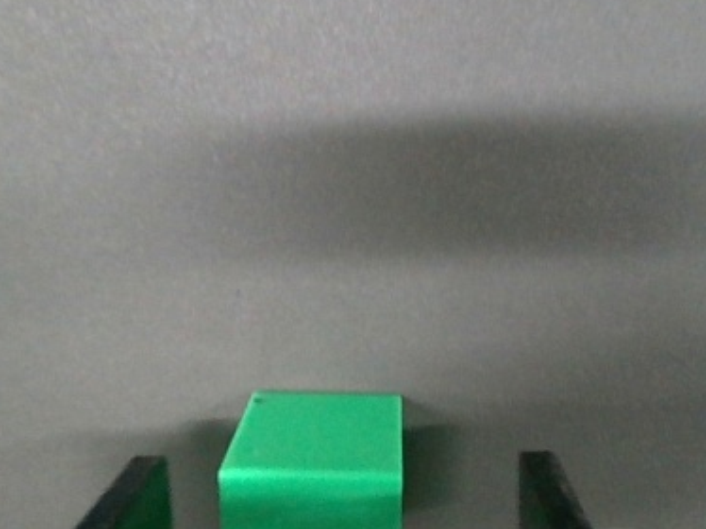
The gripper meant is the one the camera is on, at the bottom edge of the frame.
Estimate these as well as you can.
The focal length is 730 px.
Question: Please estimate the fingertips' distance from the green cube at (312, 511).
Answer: About 2.6 centimeters.

